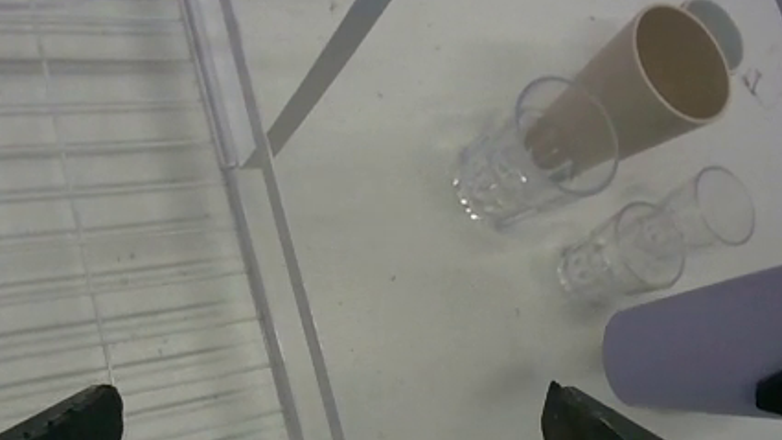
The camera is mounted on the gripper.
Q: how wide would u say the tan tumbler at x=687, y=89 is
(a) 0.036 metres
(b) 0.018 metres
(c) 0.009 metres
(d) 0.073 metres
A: d
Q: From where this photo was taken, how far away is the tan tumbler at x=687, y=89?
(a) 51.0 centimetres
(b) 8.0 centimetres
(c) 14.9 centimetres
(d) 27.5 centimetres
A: a
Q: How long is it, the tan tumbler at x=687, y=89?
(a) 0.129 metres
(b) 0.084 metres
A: a
